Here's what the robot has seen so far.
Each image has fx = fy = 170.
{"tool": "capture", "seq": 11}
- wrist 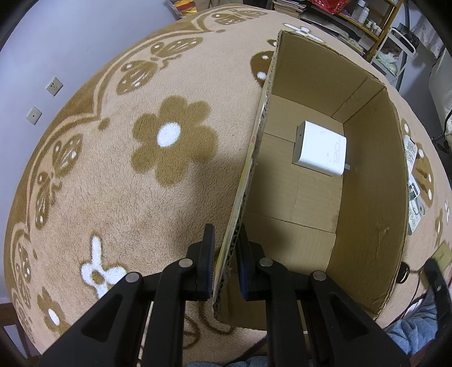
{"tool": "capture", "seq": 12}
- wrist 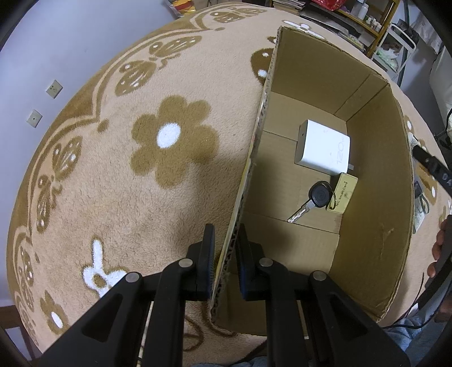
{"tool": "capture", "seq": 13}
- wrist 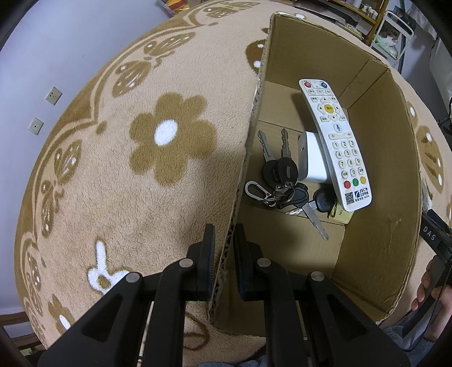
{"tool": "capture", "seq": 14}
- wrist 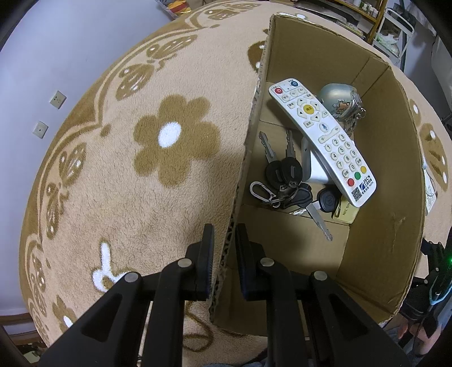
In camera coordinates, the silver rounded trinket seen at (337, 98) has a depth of 14 centimeters.
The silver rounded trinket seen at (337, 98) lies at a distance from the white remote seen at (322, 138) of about 6 centimeters.
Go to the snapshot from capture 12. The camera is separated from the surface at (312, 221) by 18 centimeters.
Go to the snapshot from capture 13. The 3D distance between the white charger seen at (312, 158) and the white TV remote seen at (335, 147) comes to 3 centimeters.
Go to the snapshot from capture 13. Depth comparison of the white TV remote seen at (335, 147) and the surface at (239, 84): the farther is the surface at (239, 84).
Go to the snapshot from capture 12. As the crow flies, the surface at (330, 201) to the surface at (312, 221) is 3 centimeters.
